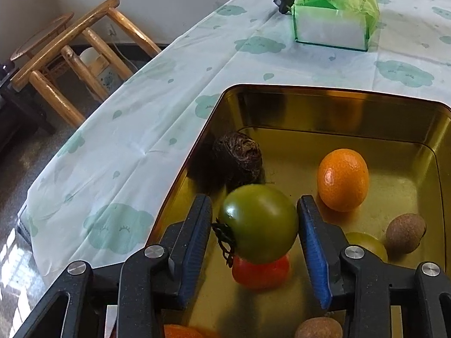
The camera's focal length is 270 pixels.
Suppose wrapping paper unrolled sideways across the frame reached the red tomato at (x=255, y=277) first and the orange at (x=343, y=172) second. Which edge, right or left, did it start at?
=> left
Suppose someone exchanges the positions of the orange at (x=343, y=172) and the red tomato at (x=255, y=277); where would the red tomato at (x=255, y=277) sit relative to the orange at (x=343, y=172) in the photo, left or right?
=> right
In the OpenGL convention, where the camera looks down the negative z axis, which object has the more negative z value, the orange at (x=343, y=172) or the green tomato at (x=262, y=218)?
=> the orange
